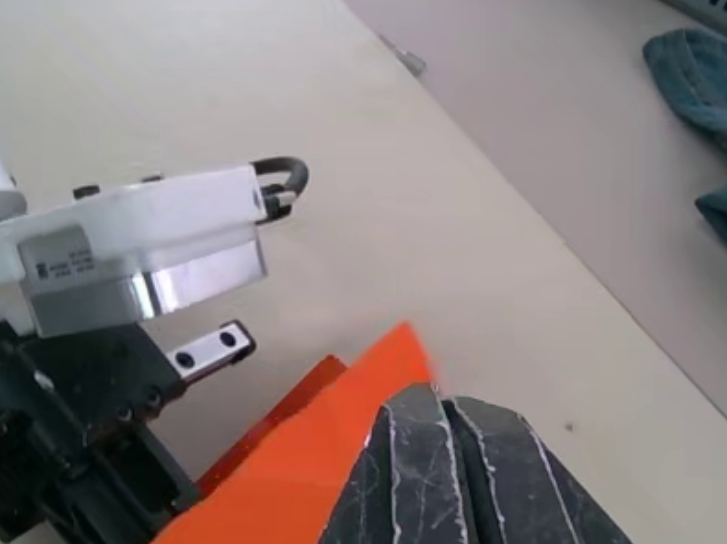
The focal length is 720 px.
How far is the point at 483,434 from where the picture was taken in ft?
0.25

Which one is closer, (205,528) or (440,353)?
(205,528)

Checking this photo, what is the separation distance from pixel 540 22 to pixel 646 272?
0.21 metres

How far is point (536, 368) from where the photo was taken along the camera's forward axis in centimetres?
27.0

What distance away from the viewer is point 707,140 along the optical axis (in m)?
0.39

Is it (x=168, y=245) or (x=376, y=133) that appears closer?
(x=168, y=245)

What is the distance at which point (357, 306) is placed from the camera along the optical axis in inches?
10.93

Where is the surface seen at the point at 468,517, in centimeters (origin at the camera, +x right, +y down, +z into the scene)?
(1.0, 2.3, 6.5)

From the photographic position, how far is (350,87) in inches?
15.03

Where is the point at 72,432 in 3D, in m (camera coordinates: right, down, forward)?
(-0.067, 0.037, 0.167)

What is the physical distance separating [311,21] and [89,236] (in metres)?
0.31

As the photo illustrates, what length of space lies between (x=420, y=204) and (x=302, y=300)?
8.1 centimetres

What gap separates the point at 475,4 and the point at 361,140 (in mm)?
165

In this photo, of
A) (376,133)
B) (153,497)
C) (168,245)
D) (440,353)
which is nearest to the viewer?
(168,245)

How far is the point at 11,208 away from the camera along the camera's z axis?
200 mm

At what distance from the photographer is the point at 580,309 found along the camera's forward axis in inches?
11.58

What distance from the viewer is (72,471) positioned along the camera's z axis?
17.2 cm

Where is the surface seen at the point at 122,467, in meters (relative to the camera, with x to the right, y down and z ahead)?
(-0.062, 0.050, 0.183)

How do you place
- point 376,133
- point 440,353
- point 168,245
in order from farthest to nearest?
point 376,133 → point 440,353 → point 168,245

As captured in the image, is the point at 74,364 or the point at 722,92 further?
the point at 722,92

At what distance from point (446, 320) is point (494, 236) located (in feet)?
0.19

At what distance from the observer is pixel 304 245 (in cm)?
29.7

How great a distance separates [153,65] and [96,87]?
0.03 meters
